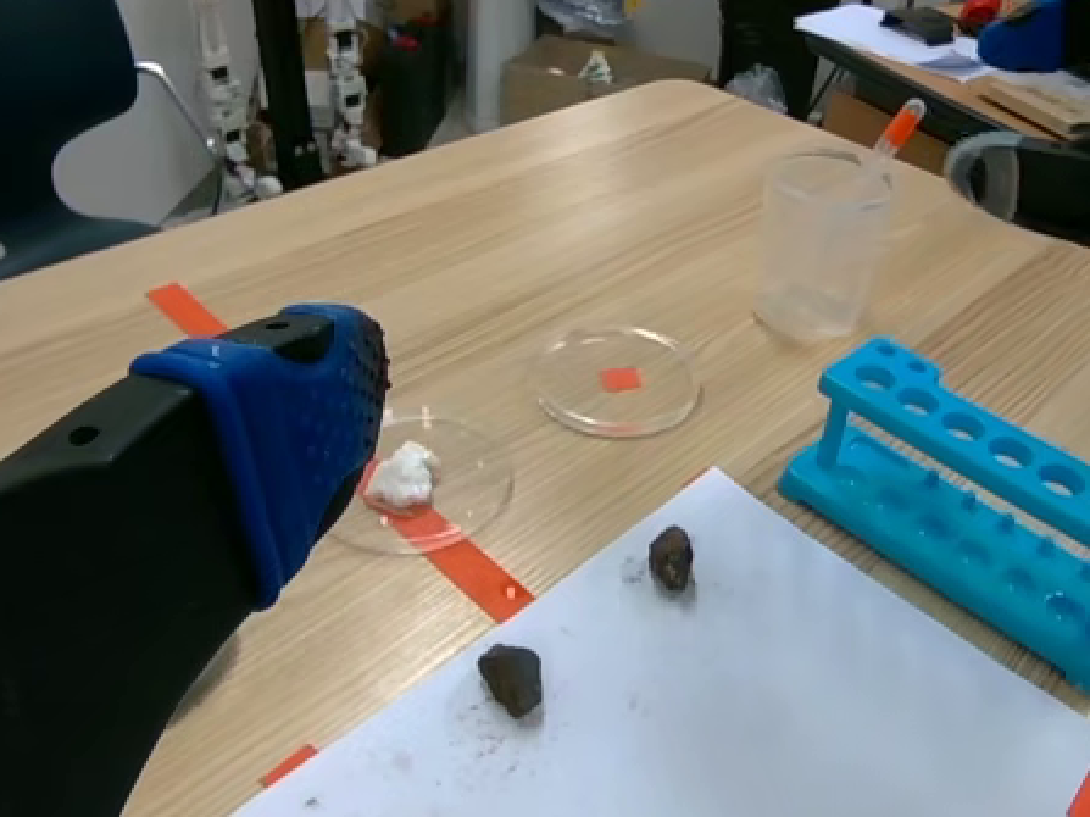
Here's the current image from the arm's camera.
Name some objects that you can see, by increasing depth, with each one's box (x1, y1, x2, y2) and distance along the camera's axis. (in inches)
- dark brown rock: [478, 644, 544, 719]; 13.8 in
- dark brown rock: [649, 527, 693, 593]; 15.9 in
- white cotton ball: [366, 441, 441, 510]; 17.0 in
- clear petri dish: [329, 407, 515, 556]; 18.0 in
- clear plastic beaker: [753, 149, 892, 341]; 20.3 in
- clear petri dish: [534, 327, 702, 439]; 20.7 in
- white paper sheet: [795, 5, 992, 80]; 45.5 in
- cardboard box: [500, 37, 710, 124]; 96.3 in

